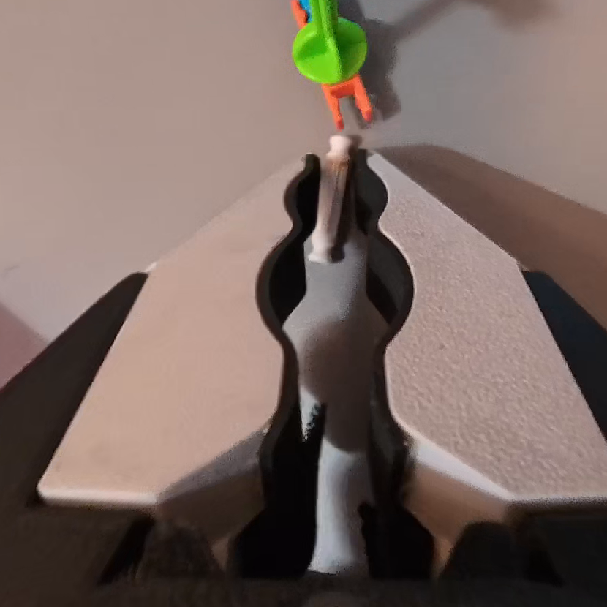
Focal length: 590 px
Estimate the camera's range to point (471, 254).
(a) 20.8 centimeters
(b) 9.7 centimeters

(b)

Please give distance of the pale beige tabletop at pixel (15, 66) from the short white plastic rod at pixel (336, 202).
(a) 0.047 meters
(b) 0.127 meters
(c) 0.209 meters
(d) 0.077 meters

(b)

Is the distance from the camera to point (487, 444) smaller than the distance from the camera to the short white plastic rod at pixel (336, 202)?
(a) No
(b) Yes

(b)

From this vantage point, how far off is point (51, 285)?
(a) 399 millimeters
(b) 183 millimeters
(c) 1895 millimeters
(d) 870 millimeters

(b)

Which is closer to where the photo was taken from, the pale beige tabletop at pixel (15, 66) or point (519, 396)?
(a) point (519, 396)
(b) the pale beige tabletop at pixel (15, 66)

(a)

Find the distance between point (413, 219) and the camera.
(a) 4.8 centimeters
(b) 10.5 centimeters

(b)

